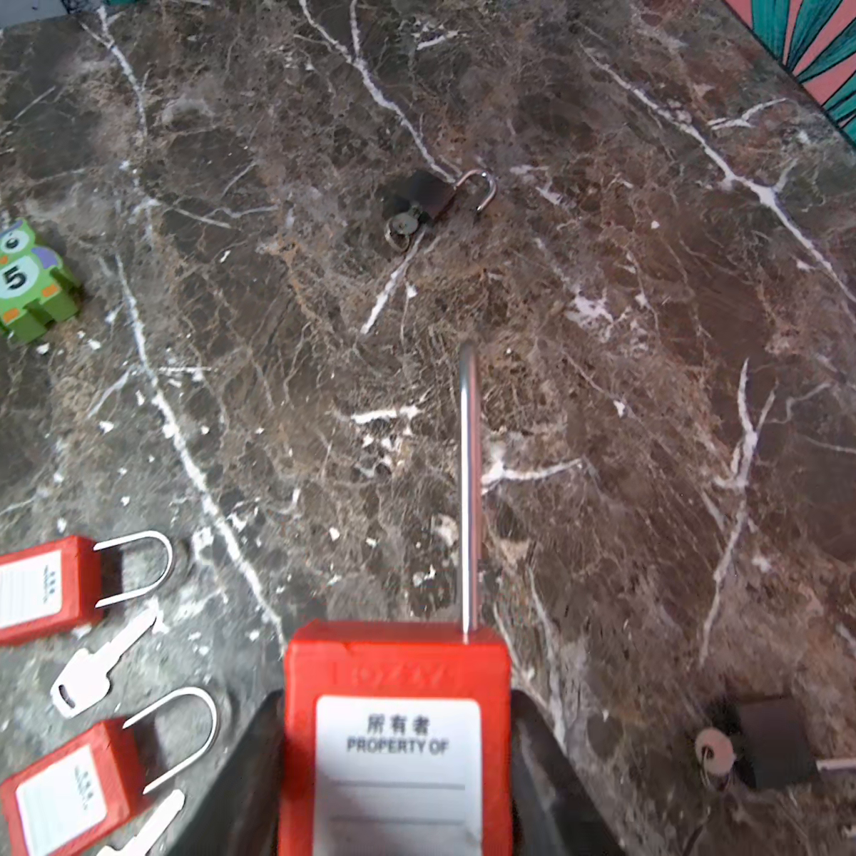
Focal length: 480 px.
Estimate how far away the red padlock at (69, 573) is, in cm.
21.8
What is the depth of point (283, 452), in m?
0.271
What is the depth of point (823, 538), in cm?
25.1
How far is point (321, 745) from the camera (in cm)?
8.0
